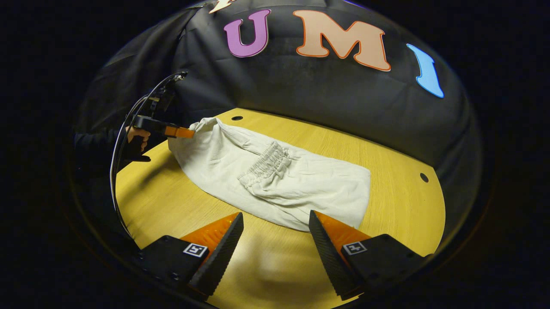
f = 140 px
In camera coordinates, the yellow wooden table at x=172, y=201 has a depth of 275 mm.
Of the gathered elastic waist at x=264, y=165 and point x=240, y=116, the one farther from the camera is point x=240, y=116.
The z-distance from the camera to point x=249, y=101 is 695 mm.
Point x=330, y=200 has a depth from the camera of 235 mm.
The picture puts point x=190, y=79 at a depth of 675 mm.
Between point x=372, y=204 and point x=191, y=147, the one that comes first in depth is point x=372, y=204.
